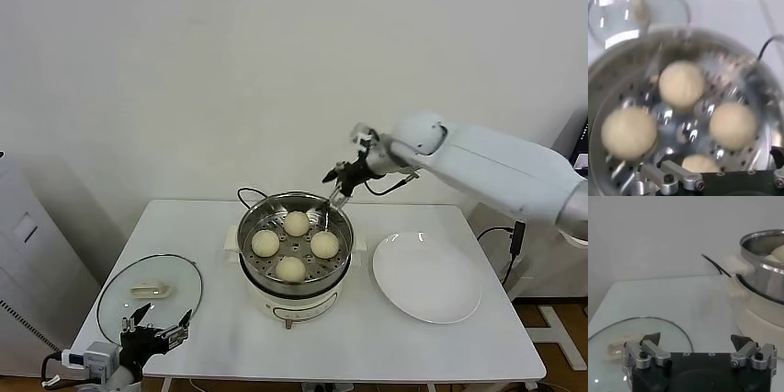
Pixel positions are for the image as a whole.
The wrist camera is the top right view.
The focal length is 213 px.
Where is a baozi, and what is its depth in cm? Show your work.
Pixel: (680, 84)
Edges: (669, 103), (694, 64)
Apparent size = √((694 − 669)² + (103 − 64)²) = 46 px
Physical size ≈ 7.5 cm
Depth = focal length × physical size / apparent size = 213 × 7.5 / 46 = 34.7 cm
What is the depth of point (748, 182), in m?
0.153
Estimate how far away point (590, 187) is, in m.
0.260
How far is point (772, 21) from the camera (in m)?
0.676
